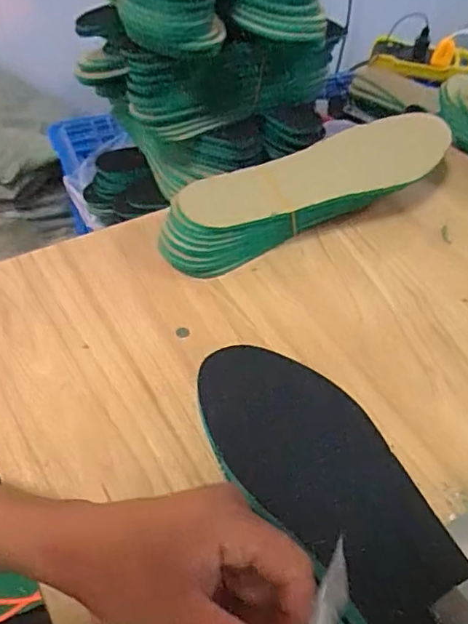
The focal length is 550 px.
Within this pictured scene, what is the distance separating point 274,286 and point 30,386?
213mm

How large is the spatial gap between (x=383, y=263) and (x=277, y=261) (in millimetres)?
95

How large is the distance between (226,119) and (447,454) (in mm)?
506

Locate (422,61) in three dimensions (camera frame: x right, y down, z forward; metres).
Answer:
(0.391, -0.507, 1.201)

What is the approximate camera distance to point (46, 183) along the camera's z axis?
4.005 ft

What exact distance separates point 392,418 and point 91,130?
0.835m

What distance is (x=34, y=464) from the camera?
0.364 m

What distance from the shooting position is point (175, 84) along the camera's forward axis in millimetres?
666

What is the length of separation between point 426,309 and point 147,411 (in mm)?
249

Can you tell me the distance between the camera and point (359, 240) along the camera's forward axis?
51.2 cm

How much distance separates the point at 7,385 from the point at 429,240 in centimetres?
39.0

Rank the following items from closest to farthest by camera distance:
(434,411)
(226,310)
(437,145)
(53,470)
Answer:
(53,470)
(434,411)
(226,310)
(437,145)

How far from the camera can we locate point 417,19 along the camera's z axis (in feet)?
3.726

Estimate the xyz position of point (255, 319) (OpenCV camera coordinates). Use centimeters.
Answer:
(1.8, 1.0, 45.2)

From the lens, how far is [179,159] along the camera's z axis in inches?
29.68

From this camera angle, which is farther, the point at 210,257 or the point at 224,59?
the point at 224,59

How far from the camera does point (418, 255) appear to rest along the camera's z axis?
0.506 metres

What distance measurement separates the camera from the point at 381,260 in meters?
0.496

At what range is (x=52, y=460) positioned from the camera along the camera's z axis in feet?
1.194

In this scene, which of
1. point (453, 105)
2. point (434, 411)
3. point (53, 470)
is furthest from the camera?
point (453, 105)

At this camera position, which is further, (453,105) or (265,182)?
(453,105)

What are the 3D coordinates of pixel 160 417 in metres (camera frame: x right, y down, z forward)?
(-0.052, 0.078, 0.385)

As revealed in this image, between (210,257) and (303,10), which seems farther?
(303,10)
